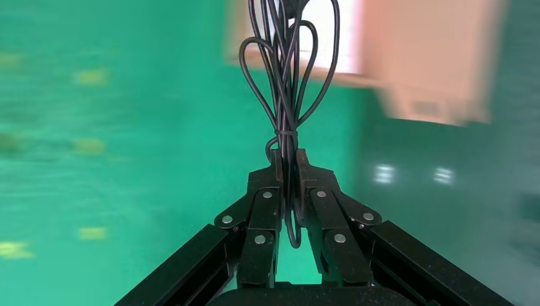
Please tell me the depth of the box at (414, 62) as seen from the camera. Answer in a sentence. Answer: The distance from the camera to the box at (414, 62) is 35.7 centimetres.
